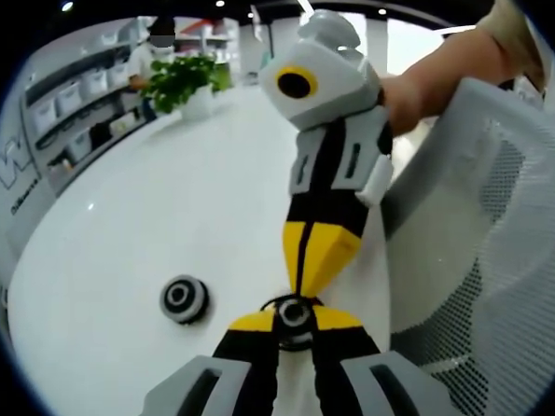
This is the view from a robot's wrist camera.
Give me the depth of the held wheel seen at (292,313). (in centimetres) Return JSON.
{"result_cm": 12.2}
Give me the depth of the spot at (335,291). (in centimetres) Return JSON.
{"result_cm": 14.4}
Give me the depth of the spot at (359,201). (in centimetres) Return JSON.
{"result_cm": 10.5}
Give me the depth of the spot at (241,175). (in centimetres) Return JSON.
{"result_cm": 29.5}
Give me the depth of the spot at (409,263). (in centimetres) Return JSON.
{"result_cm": 18.7}
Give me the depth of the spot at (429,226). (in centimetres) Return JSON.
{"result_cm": 16.9}
